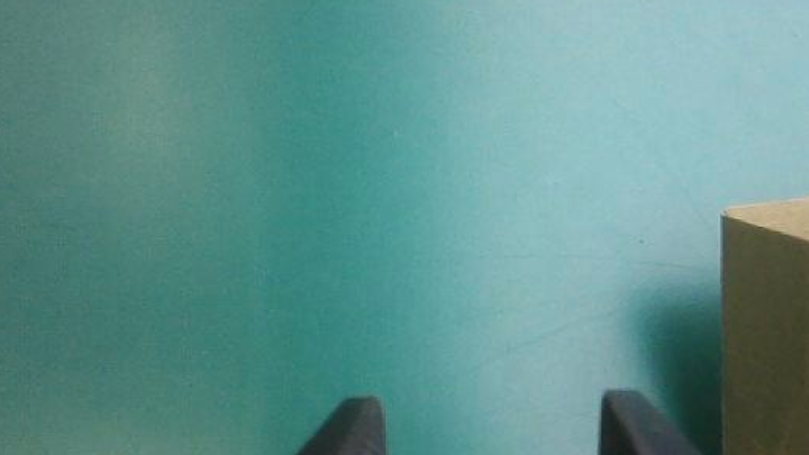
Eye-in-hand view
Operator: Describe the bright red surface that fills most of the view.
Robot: The surface filling most of the view is not red; it is a teal, blue-green color.
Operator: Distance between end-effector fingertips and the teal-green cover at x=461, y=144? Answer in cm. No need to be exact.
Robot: Around 30 centimetres.
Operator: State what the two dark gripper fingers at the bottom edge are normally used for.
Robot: They are normally used for grasping and holding objects.
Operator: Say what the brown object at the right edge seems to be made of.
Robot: It seems to be made of cardboard.
